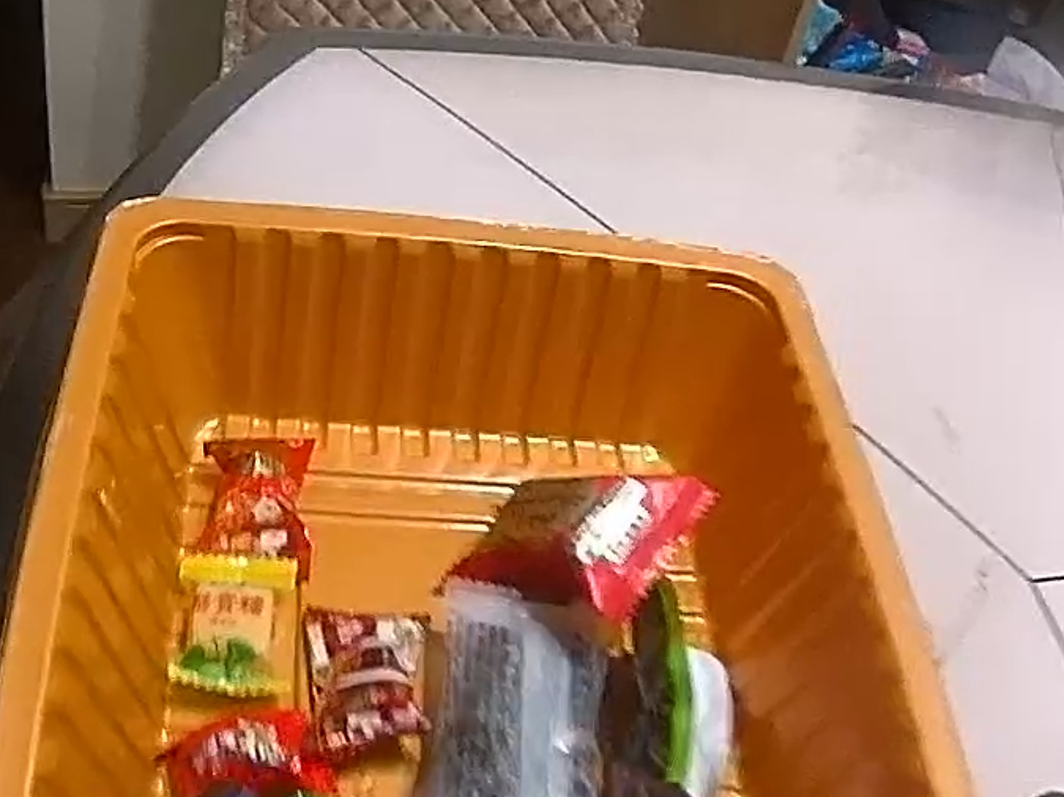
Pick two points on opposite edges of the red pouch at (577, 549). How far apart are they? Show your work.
Physical size: about 3.5 cm
Edges: (561, 602), (599, 477)
Size in pixels = sqrt((599 - 561)^2 + (602 - 477)^2) = 131 px
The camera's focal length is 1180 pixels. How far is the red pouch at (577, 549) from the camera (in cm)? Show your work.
Distance = focal length * physical size / size in pixels = 1180 * 3.5 / 131 = 31.5 cm
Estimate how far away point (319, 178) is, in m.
0.467
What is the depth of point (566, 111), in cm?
53.3
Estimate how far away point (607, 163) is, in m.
0.507
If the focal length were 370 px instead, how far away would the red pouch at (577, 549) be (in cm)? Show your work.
Distance = focal length * physical size / size in pixels = 370 * 3.5 / 131 = 9.9 cm
